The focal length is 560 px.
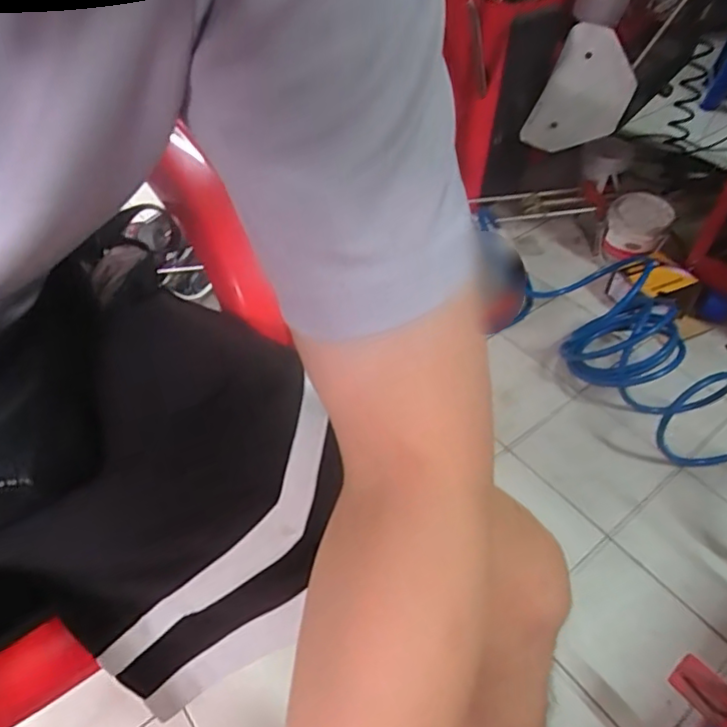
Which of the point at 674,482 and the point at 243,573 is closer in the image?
the point at 243,573

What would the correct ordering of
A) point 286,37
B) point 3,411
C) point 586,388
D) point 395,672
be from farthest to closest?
point 586,388 > point 3,411 > point 395,672 > point 286,37

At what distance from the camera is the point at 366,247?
0.609 ft

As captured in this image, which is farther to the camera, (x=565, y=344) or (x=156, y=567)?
(x=565, y=344)

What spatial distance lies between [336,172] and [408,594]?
0.502 feet

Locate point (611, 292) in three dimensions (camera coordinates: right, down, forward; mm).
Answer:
(485, -138, 1104)

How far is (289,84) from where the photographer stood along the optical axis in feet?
0.542

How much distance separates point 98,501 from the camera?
341 millimetres

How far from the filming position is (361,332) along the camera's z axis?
200 millimetres

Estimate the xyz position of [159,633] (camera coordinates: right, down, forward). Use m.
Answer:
(-0.133, 0.176, 0.367)

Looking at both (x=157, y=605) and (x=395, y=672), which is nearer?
(x=395, y=672)

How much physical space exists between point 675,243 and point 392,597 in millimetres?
1158

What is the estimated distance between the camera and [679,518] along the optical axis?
2.727ft

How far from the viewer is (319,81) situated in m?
0.165

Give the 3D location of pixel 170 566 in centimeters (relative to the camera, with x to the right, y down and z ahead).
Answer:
(-11.8, 12.4, 34.5)

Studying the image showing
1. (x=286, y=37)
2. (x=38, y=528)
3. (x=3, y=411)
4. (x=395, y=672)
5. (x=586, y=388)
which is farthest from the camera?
(x=586, y=388)

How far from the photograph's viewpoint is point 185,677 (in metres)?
0.367

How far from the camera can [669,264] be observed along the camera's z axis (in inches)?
42.02

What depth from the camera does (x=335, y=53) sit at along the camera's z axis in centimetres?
16.2

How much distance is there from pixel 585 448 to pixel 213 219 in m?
0.774

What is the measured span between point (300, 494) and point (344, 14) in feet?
0.739

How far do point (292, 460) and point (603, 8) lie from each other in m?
1.163

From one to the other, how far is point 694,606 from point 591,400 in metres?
0.362
